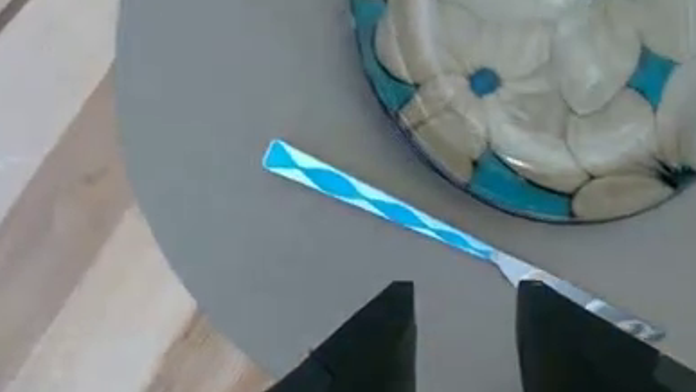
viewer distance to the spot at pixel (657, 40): 0.289m
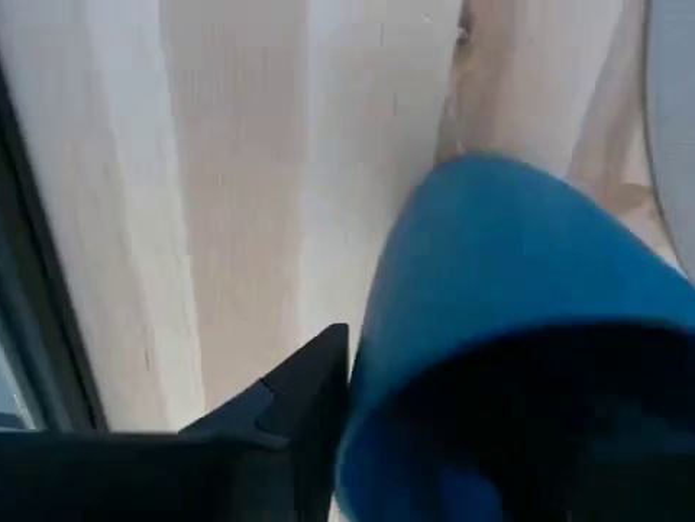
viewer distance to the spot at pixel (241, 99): 0.157m
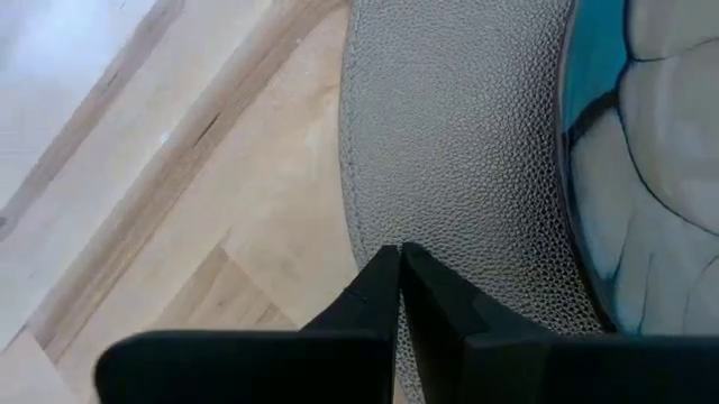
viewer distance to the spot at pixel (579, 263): 0.099m
